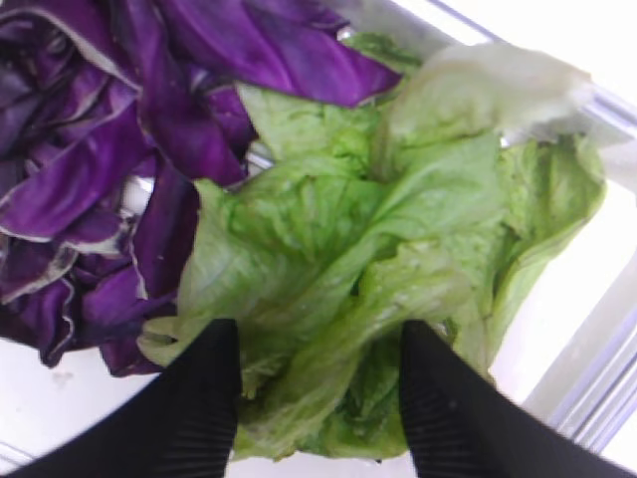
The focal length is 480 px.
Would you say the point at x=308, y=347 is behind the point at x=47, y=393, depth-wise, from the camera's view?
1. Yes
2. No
2. No
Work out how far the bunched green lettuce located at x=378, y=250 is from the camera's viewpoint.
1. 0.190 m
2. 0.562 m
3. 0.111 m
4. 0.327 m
3. 0.111 m
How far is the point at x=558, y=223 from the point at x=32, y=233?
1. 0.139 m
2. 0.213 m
1. 0.139 m
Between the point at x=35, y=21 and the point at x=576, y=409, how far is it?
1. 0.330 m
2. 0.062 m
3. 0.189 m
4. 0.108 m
3. 0.189 m
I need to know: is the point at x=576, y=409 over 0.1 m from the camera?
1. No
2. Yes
2. Yes
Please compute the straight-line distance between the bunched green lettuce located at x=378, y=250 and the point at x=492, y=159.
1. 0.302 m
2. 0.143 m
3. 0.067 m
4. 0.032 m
4. 0.032 m
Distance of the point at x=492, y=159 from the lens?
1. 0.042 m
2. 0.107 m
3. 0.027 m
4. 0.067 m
2. 0.107 m
